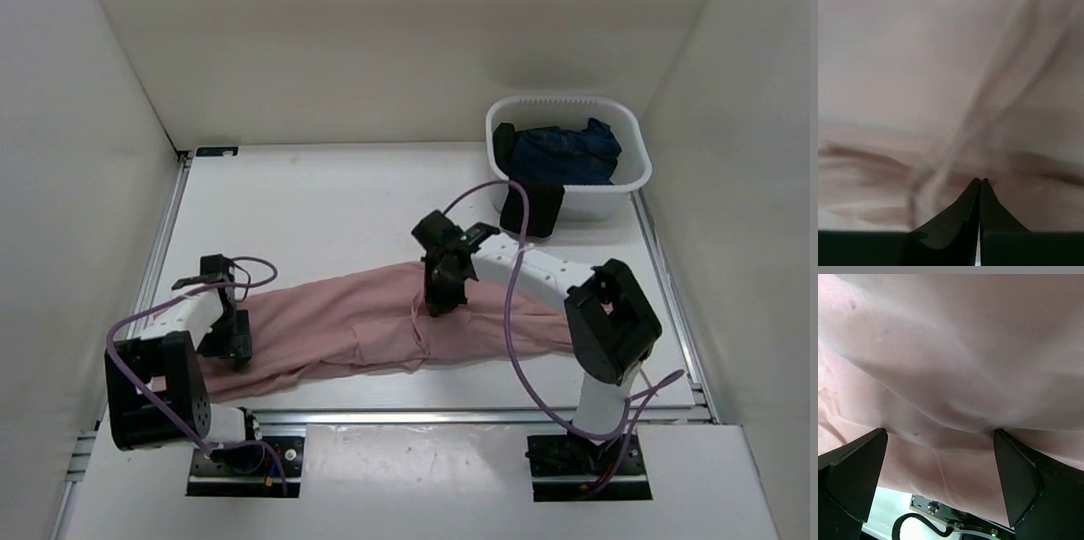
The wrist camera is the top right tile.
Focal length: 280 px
tool tip to the blurred pink fabric at pixel (1083, 86): 8.5 cm
